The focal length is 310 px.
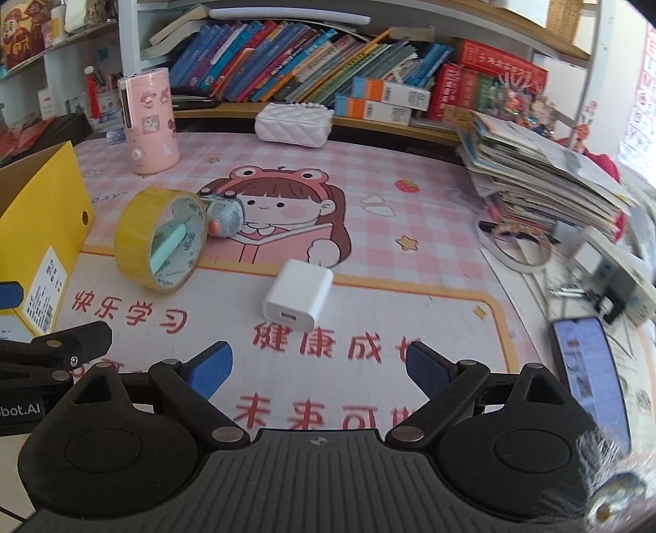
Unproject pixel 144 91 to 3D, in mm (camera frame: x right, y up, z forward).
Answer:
(-247, 259, 329)

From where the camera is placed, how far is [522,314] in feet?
0.87

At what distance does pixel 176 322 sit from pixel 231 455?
0.707 ft

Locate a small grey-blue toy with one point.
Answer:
[224,217]

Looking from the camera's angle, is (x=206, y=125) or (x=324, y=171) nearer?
(x=324, y=171)

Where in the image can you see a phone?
(591,364)

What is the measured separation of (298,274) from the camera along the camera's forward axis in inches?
9.86

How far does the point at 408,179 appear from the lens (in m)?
0.45

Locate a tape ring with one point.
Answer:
(516, 250)

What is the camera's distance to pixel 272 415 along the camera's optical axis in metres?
0.19

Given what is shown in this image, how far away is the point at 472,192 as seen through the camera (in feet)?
1.45

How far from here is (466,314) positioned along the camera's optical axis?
26.5 centimetres

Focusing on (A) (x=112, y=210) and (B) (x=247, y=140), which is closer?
(A) (x=112, y=210)

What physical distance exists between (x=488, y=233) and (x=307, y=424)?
1.084 feet

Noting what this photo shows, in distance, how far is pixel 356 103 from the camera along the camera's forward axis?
51.3 centimetres

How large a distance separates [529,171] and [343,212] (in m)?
0.27

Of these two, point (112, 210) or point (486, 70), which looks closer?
point (112, 210)

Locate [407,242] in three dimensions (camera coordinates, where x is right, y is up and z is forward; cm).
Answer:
(10.1, 3.5, 33.5)

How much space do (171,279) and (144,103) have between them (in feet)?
0.94

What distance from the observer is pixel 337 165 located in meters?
0.46
